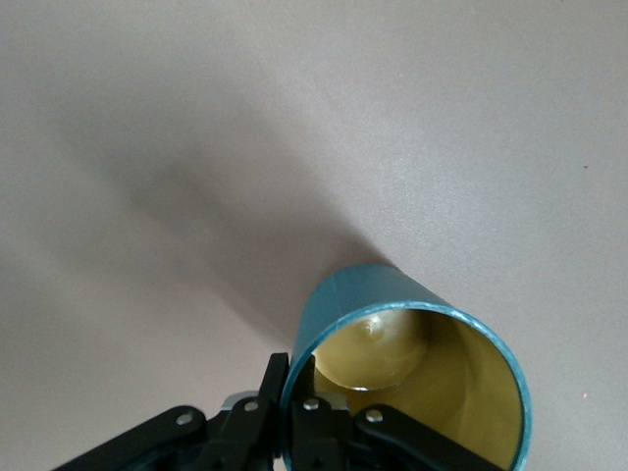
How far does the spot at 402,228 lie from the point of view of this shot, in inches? 8.2 inches
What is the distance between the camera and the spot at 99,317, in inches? 8.6 inches
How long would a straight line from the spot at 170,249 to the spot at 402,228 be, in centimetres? 12.9 centimetres
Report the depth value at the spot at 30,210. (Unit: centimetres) 20.6 centimetres
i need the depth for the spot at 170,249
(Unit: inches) 8.3 inches
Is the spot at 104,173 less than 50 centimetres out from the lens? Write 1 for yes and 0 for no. 1
